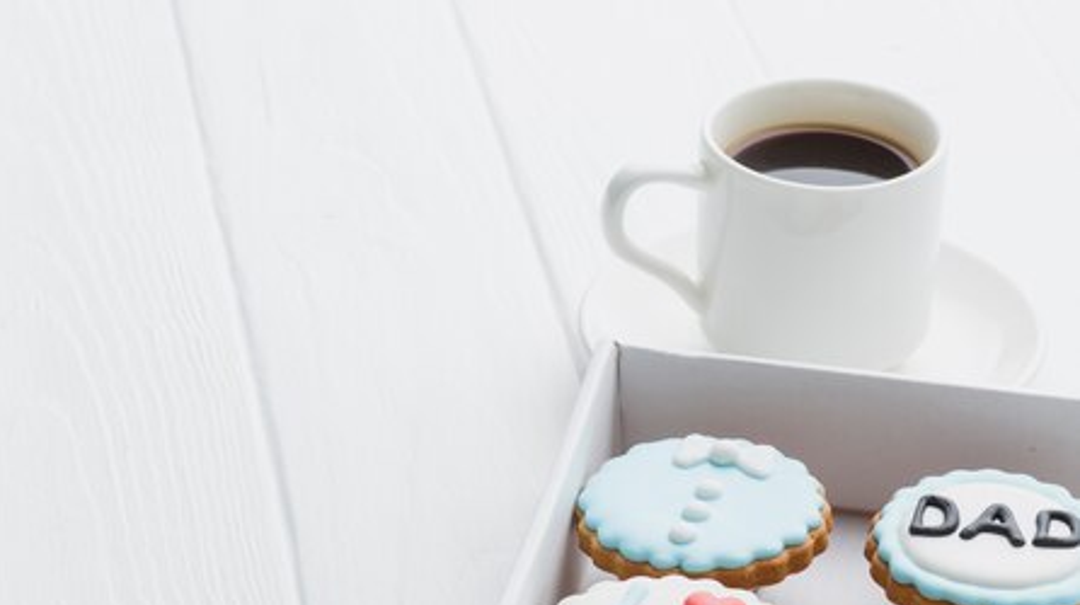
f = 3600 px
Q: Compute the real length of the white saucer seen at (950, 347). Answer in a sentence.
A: My estimate is 14.2 cm.
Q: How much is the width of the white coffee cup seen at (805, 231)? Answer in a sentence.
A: I'd say 10.1 cm.
